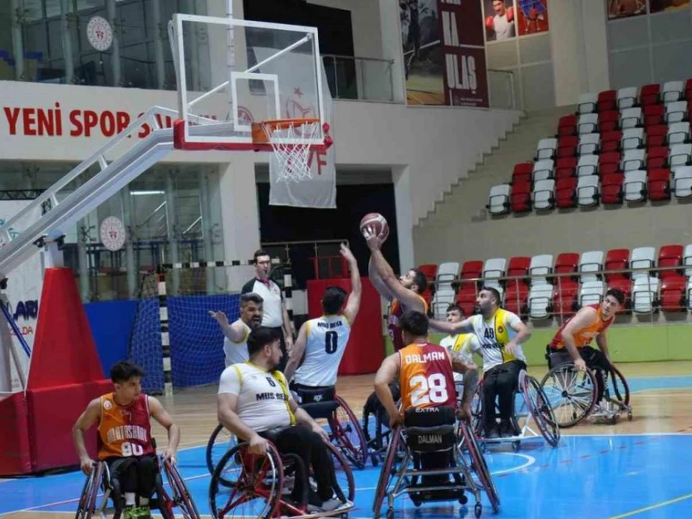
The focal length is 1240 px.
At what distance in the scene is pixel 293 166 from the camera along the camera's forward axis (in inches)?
453

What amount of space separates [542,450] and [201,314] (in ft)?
30.2

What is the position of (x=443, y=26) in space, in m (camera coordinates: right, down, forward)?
(1.79, -4.30, 22.82)

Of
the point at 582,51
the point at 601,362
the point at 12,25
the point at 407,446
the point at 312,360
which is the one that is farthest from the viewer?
the point at 582,51

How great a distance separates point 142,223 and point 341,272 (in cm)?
477

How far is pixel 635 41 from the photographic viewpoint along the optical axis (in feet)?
82.8

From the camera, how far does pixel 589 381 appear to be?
12.1m

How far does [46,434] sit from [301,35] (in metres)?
4.90

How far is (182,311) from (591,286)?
610 cm

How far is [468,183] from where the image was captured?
23.2 m

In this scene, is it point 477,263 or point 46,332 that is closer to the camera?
point 46,332

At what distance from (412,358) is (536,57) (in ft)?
63.4

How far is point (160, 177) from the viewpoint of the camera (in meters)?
18.9

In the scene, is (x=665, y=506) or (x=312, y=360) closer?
(x=665, y=506)

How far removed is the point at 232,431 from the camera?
7.06 m

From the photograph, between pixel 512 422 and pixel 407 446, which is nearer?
pixel 407 446

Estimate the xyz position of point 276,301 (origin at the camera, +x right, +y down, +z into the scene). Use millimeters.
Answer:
(-628, 374, 11183)

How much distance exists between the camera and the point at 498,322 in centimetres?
1048

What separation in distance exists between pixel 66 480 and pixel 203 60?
9.56 metres

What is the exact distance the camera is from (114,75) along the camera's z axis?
59.1 ft

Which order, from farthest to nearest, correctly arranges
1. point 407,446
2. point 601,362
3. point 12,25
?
point 12,25 → point 601,362 → point 407,446

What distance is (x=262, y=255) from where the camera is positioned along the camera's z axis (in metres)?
11.2

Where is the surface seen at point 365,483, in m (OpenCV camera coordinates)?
(0.15, 1.64, 9.06)
